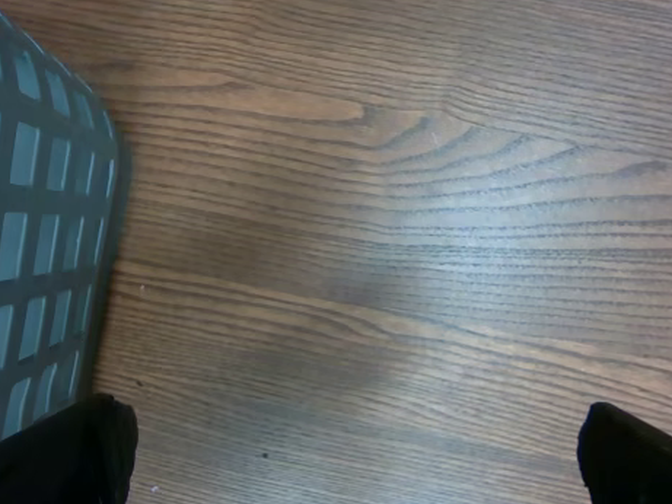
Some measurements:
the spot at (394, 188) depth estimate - 29.0cm.
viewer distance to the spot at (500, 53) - 28.5cm.
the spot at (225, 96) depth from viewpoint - 29.5cm.
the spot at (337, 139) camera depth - 29.2cm.
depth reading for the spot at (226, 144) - 29.5cm.
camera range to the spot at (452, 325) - 29.0cm.
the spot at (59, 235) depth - 21.1cm.
